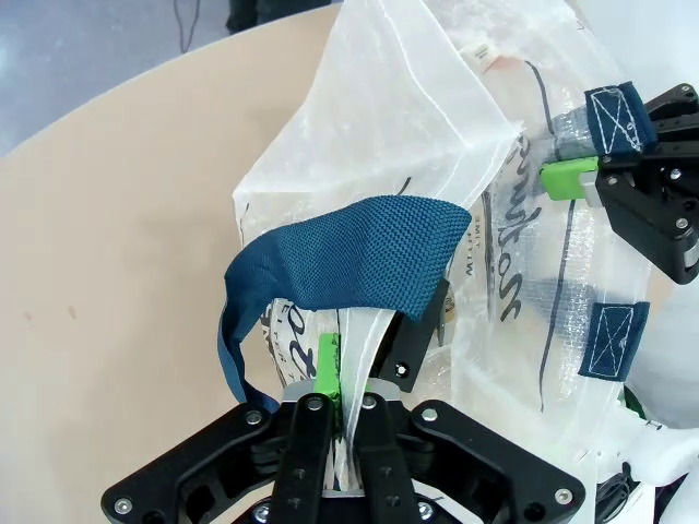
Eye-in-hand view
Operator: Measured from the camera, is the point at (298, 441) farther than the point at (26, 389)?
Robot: no
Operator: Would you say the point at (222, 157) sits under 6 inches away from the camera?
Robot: no
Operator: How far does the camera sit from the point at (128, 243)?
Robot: ~14.0 inches
